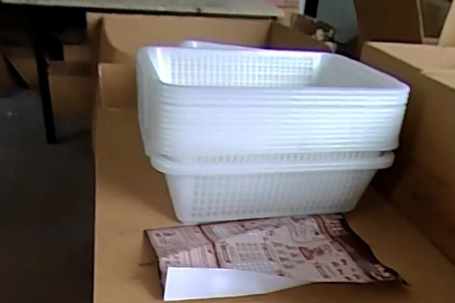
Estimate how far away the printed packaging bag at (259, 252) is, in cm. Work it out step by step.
Edge pixels: (146, 231), (404, 283)
Physical size ~ 34.2 cm
Size in the image = sqrt((404 - 146)**2 + (283 - 231)**2) = 263 px
Focal length ~ 480 px
Distance = focal length * physical size / size in the image = 480 * 34.2 / 263 = 62.4 cm
